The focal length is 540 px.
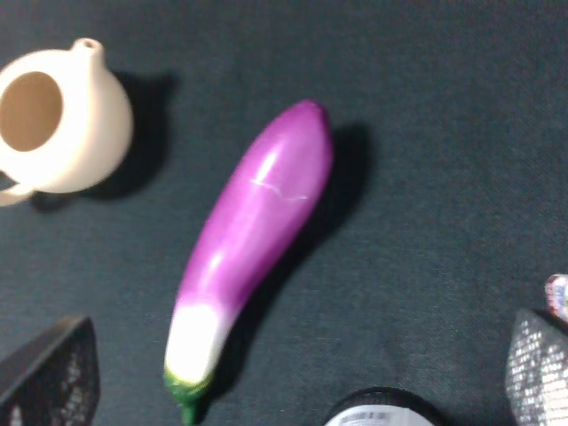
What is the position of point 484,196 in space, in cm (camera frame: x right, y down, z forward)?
(11.4, -1.0, 31.3)

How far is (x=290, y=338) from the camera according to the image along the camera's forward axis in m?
0.332

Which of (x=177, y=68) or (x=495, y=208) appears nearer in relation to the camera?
(x=495, y=208)

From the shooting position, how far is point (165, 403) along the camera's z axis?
13.64 inches

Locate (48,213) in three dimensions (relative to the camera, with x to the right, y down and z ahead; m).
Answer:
(-0.164, 0.000, 0.377)

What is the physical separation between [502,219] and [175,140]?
21.0 centimetres

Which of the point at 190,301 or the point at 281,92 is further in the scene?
the point at 281,92

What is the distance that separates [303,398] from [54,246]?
0.197 meters

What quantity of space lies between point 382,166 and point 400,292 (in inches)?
3.00

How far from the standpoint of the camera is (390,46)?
0.333 meters

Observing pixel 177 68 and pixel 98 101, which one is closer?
pixel 98 101

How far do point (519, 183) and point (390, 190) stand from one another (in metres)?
0.071

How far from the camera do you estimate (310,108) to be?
0.298 meters

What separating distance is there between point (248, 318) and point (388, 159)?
0.131 m

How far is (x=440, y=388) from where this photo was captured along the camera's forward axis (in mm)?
311

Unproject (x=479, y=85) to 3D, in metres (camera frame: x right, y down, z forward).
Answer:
(0.113, -0.075, 0.319)

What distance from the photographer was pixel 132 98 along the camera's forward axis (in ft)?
1.213

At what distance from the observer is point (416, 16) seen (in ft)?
1.087

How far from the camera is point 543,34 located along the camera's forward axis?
1.030 ft

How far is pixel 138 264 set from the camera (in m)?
0.358

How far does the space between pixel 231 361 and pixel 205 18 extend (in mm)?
225
